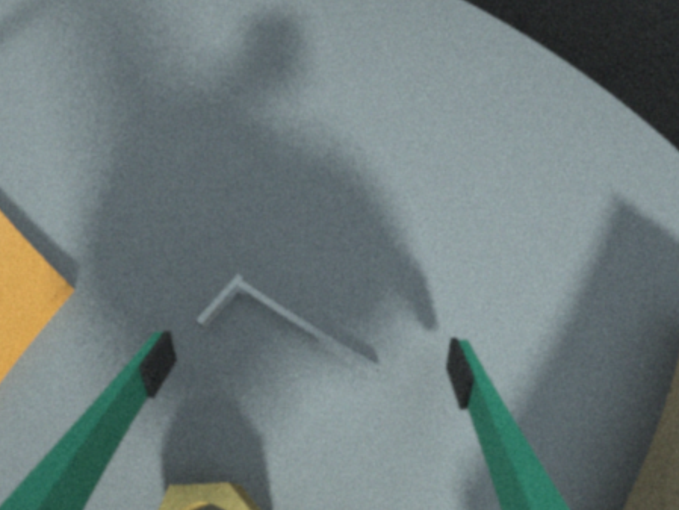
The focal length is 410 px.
### So how far is the hex key @ (289, 320) from the point at (269, 99) in mm? Leave out the unit.
119

### Estimate the true distance between the point at (579, 344) and the point at (493, 194). [mm] Leave out the unit.
67

### Checking: how far is the hex key @ (289, 320) from my camera right now in mm? Leave out the unit.
117

### What's the as-the-crow-flies distance from the point at (144, 294) to the point at (375, 342) in mm? Leave out the unit.
77

